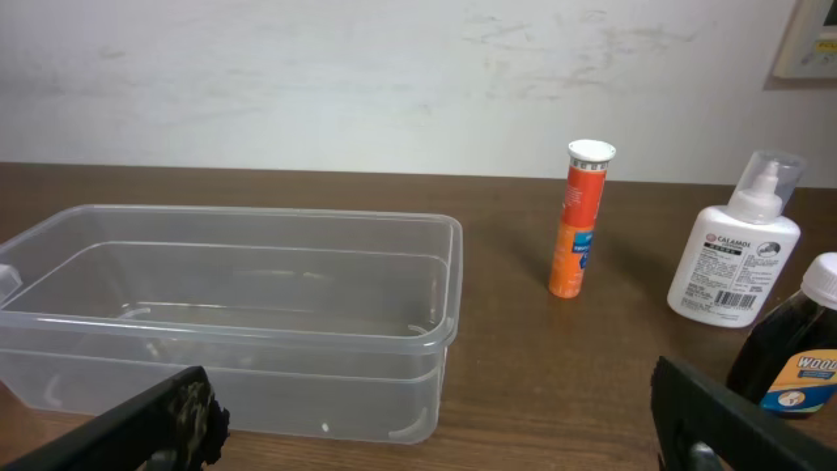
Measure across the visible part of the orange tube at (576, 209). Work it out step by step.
Actual size ≈ 14.0 cm
Edges: (554, 295), (594, 140)
Size in pixels = √((594 − 554)² + (295 − 140)²) = 160 px
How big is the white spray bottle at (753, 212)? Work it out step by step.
Actual size ≈ 13.9 cm
Edges: (709, 323), (778, 152)
Size in pixels = √((778 − 709)² + (323 − 152)²) = 184 px
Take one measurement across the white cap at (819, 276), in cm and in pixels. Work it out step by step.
Actual size ≈ 2.6 cm
Edges: (819, 255), (819, 304)
Size in pixels = 304 − 255 = 49 px
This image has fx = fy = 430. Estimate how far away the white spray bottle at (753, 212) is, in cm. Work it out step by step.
Depth = focal length × actual size / size in pixels = 430 × 13.9 / 184 = 32.5 cm
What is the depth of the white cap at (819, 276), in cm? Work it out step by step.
Depth = focal length × actual size / size in pixels = 430 × 2.6 / 49 = 22.8 cm
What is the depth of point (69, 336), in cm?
24.1
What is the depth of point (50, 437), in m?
0.275
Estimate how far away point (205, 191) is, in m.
0.602
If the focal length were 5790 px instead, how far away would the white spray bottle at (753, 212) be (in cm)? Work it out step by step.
Depth = focal length × actual size / size in pixels = 5790 × 13.9 / 184 = 437.4 cm
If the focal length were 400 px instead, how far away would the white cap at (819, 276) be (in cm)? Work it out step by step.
Depth = focal length × actual size / size in pixels = 400 × 2.6 / 49 = 21.2 cm
